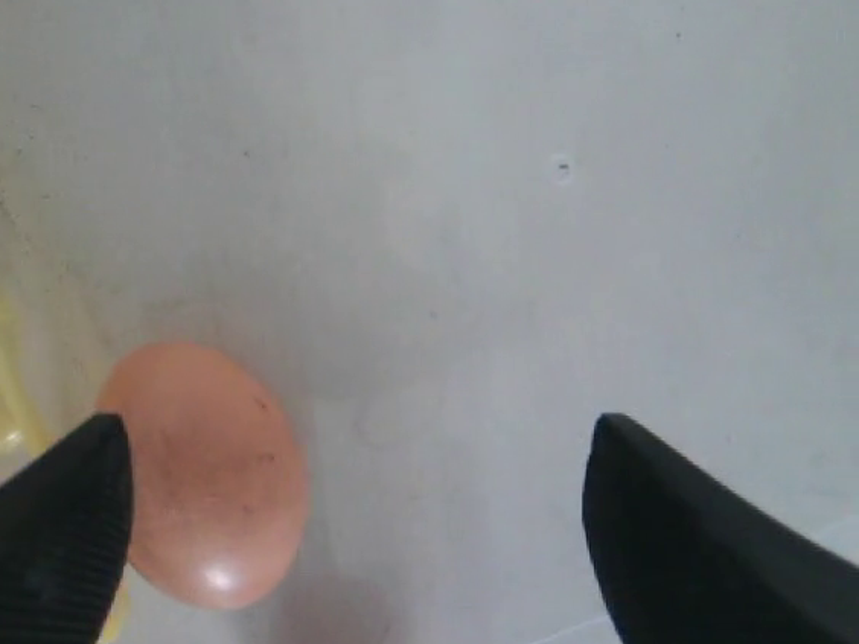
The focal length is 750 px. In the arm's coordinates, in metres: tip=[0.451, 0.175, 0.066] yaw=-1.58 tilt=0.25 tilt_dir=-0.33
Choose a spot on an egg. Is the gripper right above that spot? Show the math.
Egg: at (213, 481)
Where the gripper would land: (341, 369)
Offset right in the picture ≈ -0.026 m
Offset up in the picture ≈ -0.010 m
Picture right, in the arm's axes = (cos(yaw), sin(yaw)) = (cos(-1.58), sin(-1.58)) = (-0.009, -1.000)
Picture up, in the arm's axes = (-sin(yaw), cos(yaw)) = (1.000, -0.009)
Move = offset right × picture right + offset up × picture up = -0.026 × (-0.009, -1.000) + (-0.010) × (1.000, -0.009) = (-0.010, 0.026) m
Target = tip + move = (0.451, 0.175) + (-0.010, 0.026) = (0.441, 0.201) m
Distance to move = √((-0.010)² + 0.026²) = 0.028 m
Lined up (within 0.02 m)? 0.028 ≥ 0.02, so no
